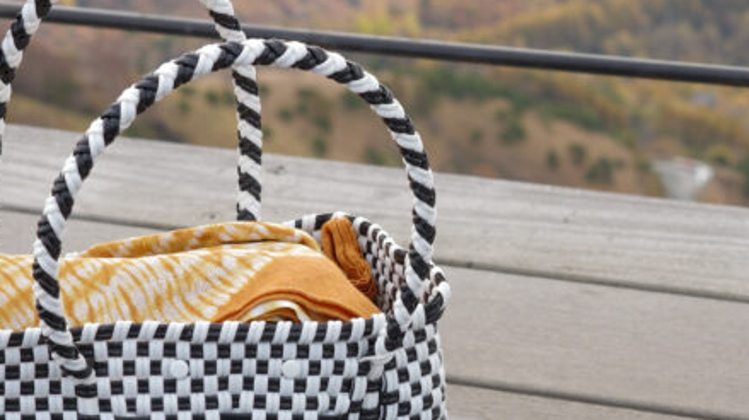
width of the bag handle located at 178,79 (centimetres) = 12.8
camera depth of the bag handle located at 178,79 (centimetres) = 76.8
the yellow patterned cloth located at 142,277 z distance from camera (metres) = 0.855
